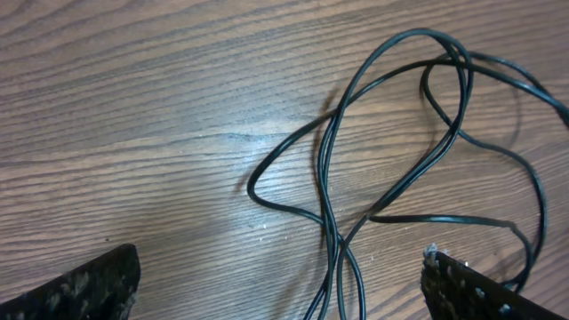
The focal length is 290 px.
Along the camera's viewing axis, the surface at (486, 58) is 30.4 cm out.
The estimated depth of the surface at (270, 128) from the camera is 24.1 cm.
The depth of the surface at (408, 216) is 25.9 cm.
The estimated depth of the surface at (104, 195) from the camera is 20.6 cm.
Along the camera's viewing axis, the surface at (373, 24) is 27.8 cm out.
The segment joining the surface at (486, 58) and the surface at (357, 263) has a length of 25.6 cm.
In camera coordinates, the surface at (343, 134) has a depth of 25.6 cm.
